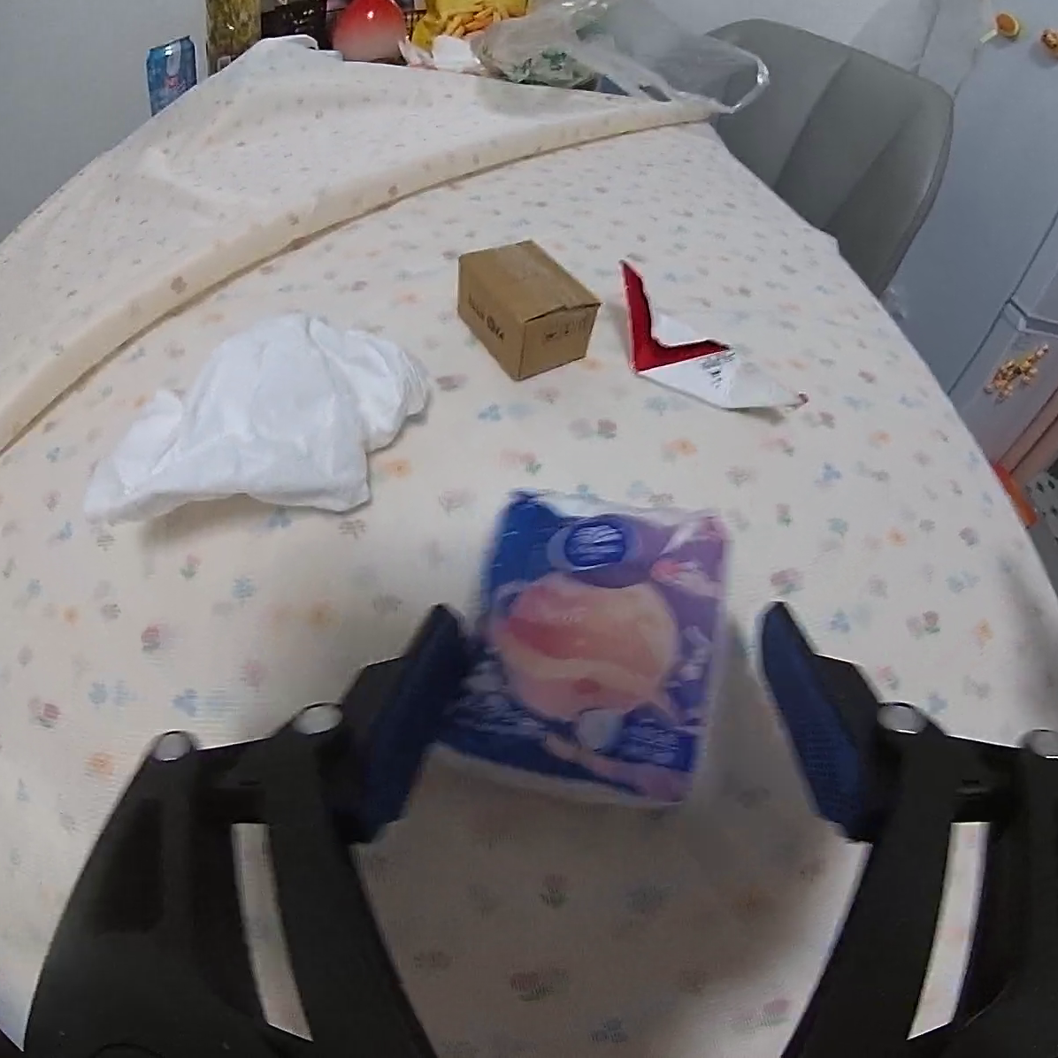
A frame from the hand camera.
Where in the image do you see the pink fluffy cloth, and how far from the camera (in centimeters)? I can't answer that: there isn't a pink fluffy cloth in the photo.
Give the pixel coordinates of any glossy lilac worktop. I don't see any glossy lilac worktop in this image.
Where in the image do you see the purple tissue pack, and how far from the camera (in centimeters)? (600, 642), 10.1 cm
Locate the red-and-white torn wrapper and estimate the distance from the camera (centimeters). (688, 345), 20.0 cm
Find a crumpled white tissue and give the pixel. (264, 411)
